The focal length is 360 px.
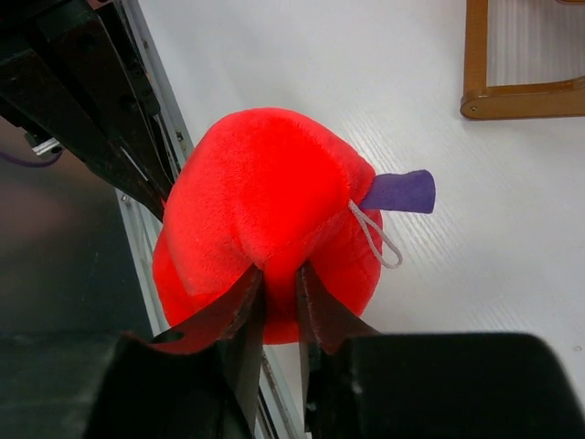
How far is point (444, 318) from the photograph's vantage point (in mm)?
318

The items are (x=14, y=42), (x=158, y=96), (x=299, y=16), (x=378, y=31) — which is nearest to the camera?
(x=14, y=42)

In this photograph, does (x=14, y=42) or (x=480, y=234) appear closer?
(x=14, y=42)

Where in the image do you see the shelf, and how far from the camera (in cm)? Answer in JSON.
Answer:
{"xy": [512, 96], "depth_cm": 31.3}

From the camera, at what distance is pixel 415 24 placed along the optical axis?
40.9cm

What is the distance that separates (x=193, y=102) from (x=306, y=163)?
15.88 inches

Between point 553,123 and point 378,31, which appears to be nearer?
point 553,123

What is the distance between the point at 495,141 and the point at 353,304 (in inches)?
10.72

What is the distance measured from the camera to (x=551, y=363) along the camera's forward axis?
0.03m

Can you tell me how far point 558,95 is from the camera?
30.1 centimetres

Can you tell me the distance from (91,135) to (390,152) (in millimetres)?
287

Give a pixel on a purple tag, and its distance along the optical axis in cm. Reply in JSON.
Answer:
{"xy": [402, 191], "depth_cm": 15.8}

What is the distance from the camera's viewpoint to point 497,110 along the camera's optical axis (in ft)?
1.10

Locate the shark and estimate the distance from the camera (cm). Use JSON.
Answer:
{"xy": [265, 191], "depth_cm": 14.9}

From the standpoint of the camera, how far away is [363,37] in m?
0.43

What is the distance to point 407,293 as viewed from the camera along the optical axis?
33.5 centimetres

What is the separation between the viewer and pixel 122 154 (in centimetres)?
18.6

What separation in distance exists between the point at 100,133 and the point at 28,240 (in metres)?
0.48

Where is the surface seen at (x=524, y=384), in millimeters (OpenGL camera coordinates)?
(20, -14, -31)

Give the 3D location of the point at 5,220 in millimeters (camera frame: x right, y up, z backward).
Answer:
(-461, 2, -570)
